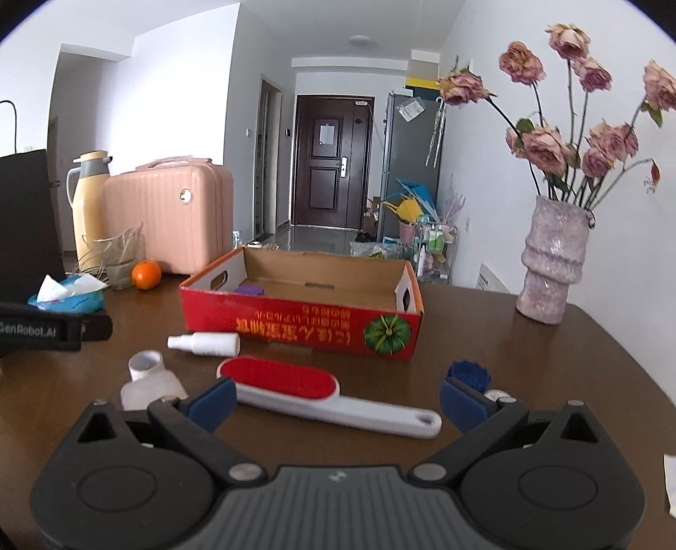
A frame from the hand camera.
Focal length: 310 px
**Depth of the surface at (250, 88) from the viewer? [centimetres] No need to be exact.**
263 cm

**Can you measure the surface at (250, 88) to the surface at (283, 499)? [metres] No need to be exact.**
3.59 m

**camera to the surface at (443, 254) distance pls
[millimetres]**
1970 mm

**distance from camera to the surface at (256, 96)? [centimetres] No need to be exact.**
283 cm

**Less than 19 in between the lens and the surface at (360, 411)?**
Yes

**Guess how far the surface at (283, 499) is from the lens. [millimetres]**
47 mm

